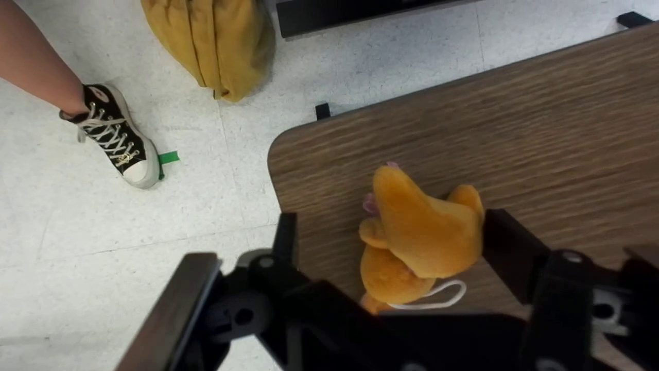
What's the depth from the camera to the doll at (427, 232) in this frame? 15.7 cm
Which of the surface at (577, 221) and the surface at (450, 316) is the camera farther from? the surface at (577, 221)
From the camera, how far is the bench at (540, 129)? 19.2 cm
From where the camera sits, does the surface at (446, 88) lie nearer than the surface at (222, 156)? yes
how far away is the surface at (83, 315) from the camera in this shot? 108.4 cm
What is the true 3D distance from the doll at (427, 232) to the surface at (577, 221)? 9.7 cm
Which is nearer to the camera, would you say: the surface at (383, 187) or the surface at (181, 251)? the surface at (383, 187)
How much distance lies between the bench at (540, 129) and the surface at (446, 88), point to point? 5.2 cm
